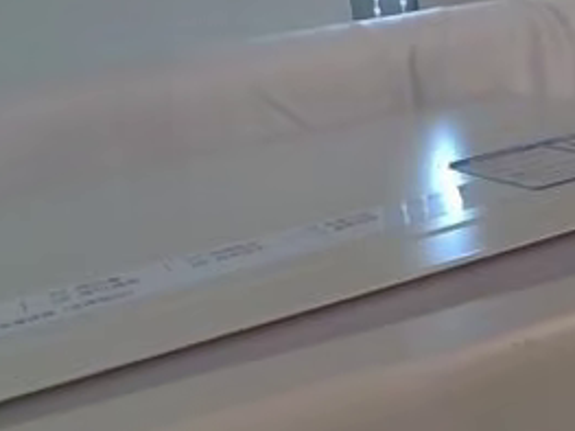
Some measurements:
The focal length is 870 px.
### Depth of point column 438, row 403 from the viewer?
177 millimetres.

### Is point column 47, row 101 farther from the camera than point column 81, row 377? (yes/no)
Yes.

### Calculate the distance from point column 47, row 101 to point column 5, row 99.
20 millimetres.

